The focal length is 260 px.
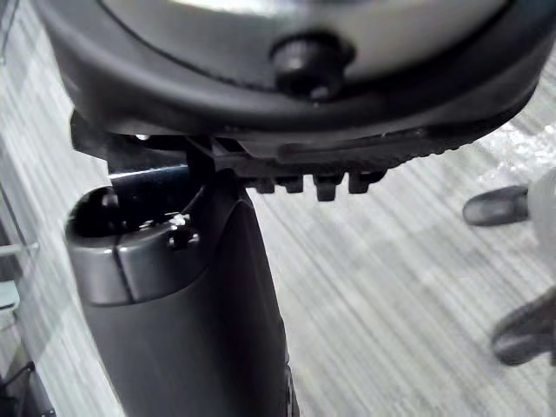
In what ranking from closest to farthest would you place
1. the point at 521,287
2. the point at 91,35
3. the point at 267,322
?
1. the point at 91,35
2. the point at 267,322
3. the point at 521,287

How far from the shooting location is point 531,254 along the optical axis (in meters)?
0.525

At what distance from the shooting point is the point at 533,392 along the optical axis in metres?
0.565

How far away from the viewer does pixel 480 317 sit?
583 mm

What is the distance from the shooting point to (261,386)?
0.068 m

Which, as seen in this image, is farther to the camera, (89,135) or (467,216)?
(467,216)

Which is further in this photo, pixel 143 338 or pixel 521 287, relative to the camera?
pixel 521 287

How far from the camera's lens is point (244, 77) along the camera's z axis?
4.7 centimetres

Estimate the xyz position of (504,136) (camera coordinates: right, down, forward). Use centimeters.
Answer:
(43.3, -14.7, 50.8)

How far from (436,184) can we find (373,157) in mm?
585

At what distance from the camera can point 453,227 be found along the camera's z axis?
0.573 meters

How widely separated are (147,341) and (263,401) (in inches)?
1.49

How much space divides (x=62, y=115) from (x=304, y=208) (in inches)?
43.46

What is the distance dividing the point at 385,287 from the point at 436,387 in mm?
285

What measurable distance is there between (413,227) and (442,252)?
0.082m

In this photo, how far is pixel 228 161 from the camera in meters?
0.071

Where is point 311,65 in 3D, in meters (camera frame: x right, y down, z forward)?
(0.005, -0.024, 0.043)

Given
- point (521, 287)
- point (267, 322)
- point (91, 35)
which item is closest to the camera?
point (91, 35)

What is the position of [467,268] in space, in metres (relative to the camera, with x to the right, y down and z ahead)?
(0.408, 0.124, 0.576)

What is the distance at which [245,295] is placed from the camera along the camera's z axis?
2.60 inches

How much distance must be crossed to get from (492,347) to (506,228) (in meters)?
0.275

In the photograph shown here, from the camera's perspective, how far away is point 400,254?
630mm

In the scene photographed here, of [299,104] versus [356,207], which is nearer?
[299,104]
